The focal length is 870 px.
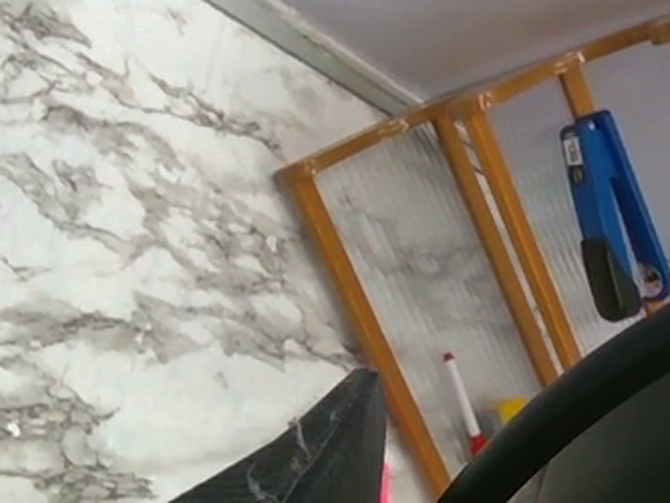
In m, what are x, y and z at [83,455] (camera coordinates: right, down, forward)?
(-0.139, 0.118, 0.537)

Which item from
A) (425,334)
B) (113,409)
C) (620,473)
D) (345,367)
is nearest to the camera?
(620,473)

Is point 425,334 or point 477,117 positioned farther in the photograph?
point 425,334

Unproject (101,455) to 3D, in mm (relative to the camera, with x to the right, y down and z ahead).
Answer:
(-131, 120, 544)

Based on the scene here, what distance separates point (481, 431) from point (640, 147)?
0.871ft

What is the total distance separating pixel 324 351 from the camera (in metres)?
0.65

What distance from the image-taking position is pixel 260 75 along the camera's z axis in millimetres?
660

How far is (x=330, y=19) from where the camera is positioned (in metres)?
0.70

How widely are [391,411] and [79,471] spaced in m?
0.23

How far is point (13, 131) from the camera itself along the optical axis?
21.47 inches

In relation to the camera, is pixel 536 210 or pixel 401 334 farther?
pixel 401 334

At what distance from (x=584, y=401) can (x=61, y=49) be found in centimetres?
53.2

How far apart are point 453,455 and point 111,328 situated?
0.30 m

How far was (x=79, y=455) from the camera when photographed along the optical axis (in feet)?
1.76

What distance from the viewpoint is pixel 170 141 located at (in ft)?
1.99

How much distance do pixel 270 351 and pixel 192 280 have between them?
0.07m

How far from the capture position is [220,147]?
0.63m

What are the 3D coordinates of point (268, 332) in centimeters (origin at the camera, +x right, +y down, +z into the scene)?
(-4.2, 5.7, 62.7)

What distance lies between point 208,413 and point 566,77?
34.7 centimetres

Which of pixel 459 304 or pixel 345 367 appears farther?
pixel 459 304

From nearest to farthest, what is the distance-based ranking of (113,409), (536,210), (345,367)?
1. (113,409)
2. (536,210)
3. (345,367)

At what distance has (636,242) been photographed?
622 millimetres

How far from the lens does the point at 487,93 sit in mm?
550
